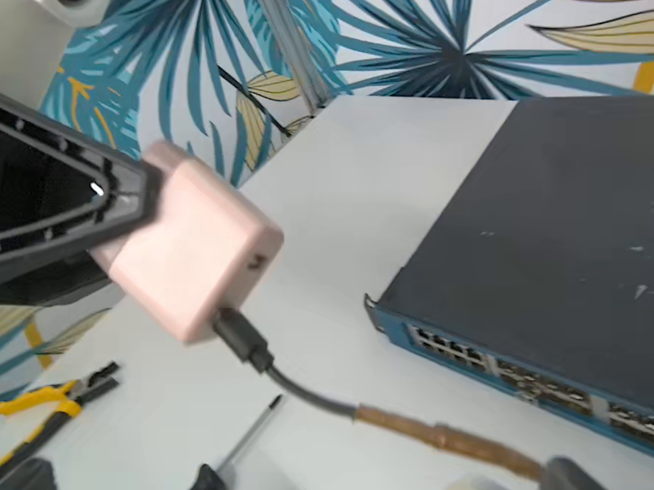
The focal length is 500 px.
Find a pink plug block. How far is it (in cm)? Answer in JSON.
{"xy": [190, 264], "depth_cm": 13.7}
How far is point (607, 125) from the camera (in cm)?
44.3
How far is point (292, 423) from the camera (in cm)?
41.1
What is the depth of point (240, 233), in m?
0.134
